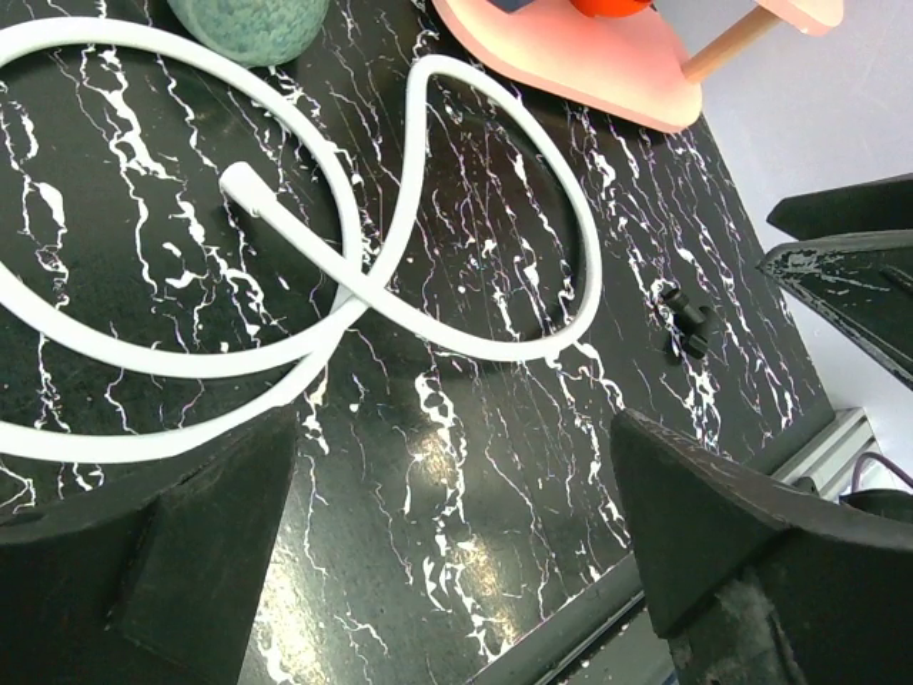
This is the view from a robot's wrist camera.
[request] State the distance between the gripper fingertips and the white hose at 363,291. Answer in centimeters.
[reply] 20.8 cm.
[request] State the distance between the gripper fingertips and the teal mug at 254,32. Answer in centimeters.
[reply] 33.0 cm.
